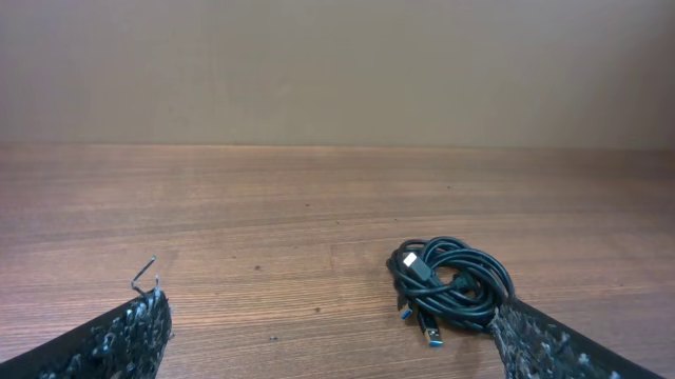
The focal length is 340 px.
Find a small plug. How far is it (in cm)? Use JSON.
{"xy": [425, 319], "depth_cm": 30.5}
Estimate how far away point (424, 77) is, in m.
0.601
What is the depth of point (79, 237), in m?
0.366
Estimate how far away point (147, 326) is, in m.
0.084
